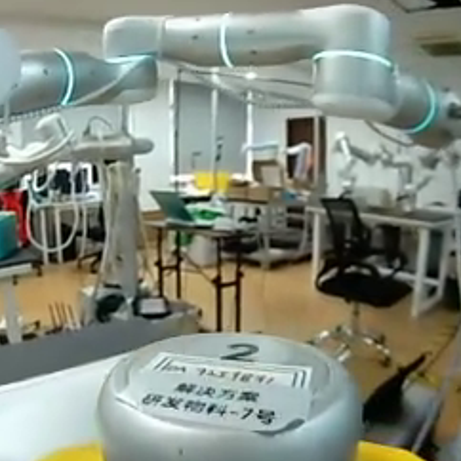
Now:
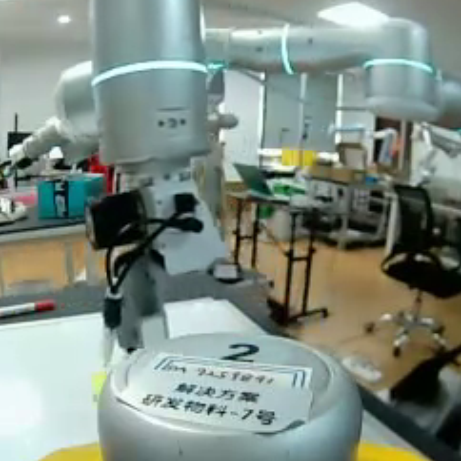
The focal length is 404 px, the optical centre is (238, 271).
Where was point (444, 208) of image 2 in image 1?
[369, 216]
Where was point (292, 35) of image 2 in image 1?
[231, 25]
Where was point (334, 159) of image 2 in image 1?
[248, 178]
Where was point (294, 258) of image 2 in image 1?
[222, 284]
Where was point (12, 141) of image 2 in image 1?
out of view
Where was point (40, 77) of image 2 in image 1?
out of view
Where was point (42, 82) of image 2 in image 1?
out of view
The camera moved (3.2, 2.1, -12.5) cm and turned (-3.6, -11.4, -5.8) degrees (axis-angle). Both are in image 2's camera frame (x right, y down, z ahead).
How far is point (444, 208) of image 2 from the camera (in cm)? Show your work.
In image 1: (369, 216)
Lens distortion: too large to triangulate
Depth by eye ≈ 281.0 cm
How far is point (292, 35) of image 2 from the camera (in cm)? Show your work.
In image 1: (231, 25)
Lens distortion: too large to triangulate
Depth by eye ≈ 65.1 cm
